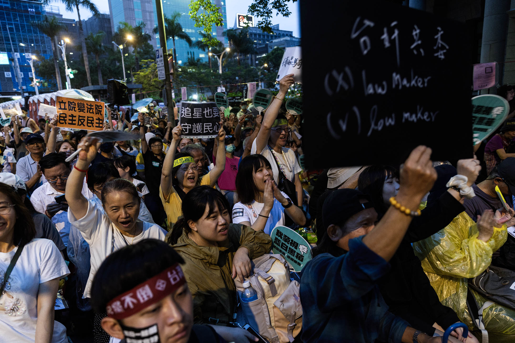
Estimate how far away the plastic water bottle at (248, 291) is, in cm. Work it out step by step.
Opposite edges: (248, 280), (248, 302)
Actual size ~ 15.1 cm
Apparent size = 302 - 280 = 22 px
Focal length ~ 330 px
Distance = focal length * actual size / apparent size = 330 * 15.1 / 22 = 226.5 cm
